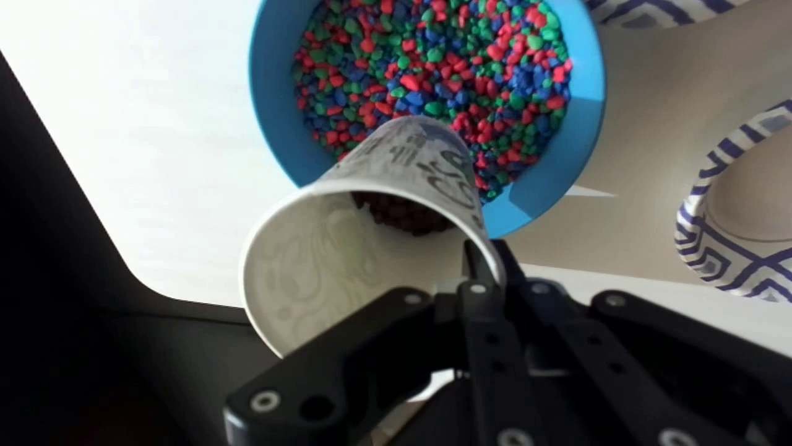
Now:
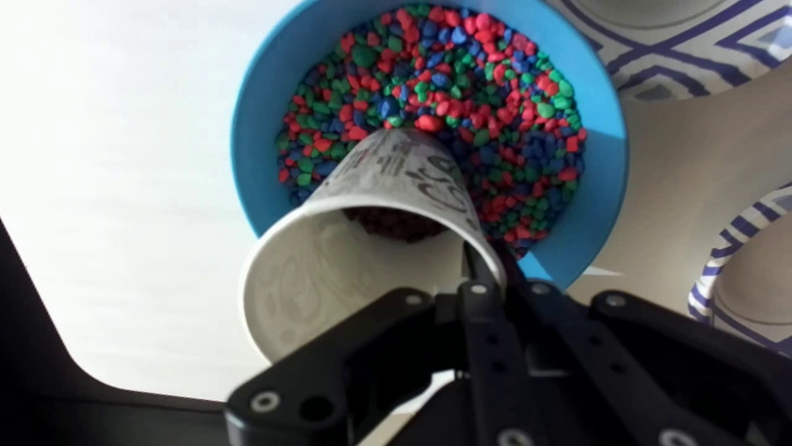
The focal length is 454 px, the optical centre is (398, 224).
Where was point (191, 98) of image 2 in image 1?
[212, 36]
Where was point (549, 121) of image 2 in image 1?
[538, 53]
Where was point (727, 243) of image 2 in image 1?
[714, 164]
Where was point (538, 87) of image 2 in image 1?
[528, 19]
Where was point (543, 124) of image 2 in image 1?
[532, 55]
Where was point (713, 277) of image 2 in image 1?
[699, 197]
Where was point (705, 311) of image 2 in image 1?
[692, 228]
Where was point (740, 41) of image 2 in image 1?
out of view
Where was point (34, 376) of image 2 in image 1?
[100, 292]
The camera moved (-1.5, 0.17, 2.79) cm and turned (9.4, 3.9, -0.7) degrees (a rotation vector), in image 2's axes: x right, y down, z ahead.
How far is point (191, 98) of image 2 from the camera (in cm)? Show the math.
In image 1: (212, 36)
Lens distortion: small
Corrected for the turn = (212, 36) rotated by (-9.4, -3.9, 0.7) degrees = (188, 112)
Disparity in y = 112 - 98 = 14 px
Pixels from centre = 112 - 224 = -112 px
Depth = (focal length * move down - pixels from centre * move ahead) / disparity = (454 * 0.17 - (-112) * 2.79) / 14 = (77.18 - (-312.48)) / 14 = 389.66 / 14 = 27.8 cm
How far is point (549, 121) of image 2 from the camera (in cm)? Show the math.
In image 1: (538, 53)
Lens distortion: small
Corrected for the turn = (538, 53) rotated by (-9.4, -3.9, 0.7) degrees = (501, 137)
Disparity in x = 501 - 549 = -48 px
Pixels from centre = 501 - 398 = 103 px
Depth = (focal length * move right - pixels from centre * move ahead) / disparity = (454 * (-1.5) - 103 * 2.79) / (-48) = (-681 - 287.37) / (-48) = -968.37 / (-48) = 20.2 cm
